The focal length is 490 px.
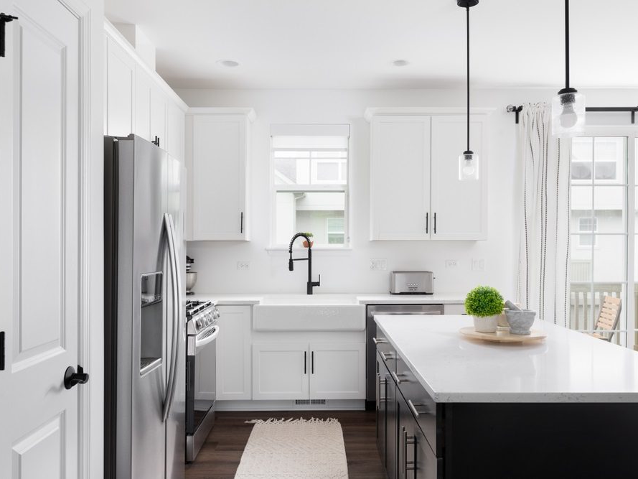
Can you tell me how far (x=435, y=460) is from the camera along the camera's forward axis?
1528mm

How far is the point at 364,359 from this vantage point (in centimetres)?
395

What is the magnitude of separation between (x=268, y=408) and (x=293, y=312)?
34.6 inches

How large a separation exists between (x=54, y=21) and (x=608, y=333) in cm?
464

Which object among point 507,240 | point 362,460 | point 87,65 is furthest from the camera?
point 507,240

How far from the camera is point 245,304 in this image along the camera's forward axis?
391cm

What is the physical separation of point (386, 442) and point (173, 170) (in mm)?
1792

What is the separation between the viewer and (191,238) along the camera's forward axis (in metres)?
4.19

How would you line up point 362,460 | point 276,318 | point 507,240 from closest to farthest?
point 362,460, point 276,318, point 507,240

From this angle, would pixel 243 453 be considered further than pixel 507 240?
No

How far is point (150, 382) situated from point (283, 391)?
2025mm

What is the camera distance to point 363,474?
9.42 ft

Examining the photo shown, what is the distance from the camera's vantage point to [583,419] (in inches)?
59.4

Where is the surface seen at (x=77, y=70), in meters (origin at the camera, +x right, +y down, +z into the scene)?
(-0.85, -0.60, 1.73)

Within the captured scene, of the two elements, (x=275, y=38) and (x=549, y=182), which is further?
(x=549, y=182)

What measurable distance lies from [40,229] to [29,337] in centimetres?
32

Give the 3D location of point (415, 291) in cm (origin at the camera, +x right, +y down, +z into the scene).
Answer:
(85, 46, 429)

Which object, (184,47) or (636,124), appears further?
(636,124)

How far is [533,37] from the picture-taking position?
11.1ft

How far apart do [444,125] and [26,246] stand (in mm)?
3531

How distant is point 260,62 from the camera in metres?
3.89

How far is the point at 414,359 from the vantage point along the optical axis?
1852mm

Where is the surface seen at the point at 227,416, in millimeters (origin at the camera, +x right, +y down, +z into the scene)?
(-735, 1419, 3901)
